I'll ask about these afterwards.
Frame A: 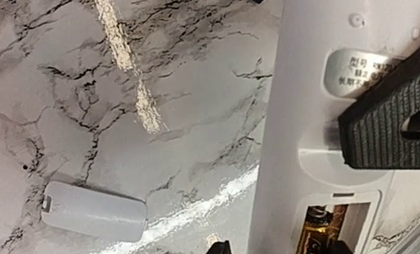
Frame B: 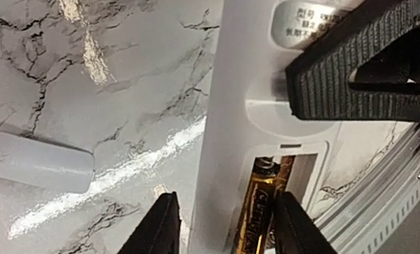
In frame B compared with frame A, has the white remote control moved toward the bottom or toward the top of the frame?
Toward the top
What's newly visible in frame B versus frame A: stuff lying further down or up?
Down
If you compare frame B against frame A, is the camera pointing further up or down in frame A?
Up
